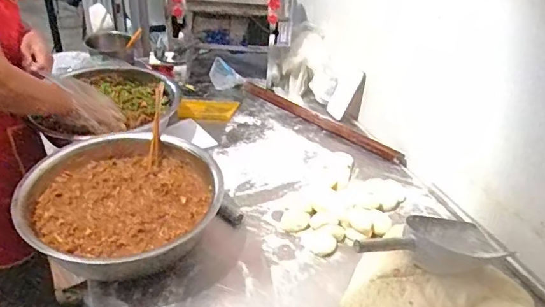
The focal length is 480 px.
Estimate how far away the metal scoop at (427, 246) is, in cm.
83.6
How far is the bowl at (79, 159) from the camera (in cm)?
99.6
